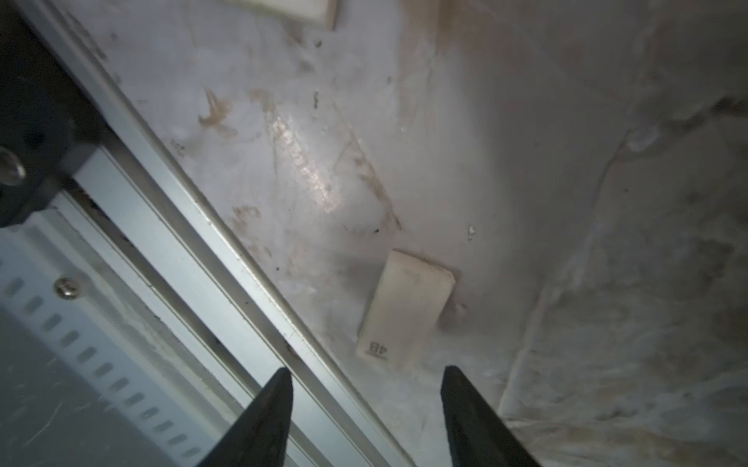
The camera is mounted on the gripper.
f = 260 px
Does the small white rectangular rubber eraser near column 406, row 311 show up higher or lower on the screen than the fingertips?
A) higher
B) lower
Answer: A
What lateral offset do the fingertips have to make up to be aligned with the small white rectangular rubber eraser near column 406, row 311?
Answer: 1.4 centimeters right.
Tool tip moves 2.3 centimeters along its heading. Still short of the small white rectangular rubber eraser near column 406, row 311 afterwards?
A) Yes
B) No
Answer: B
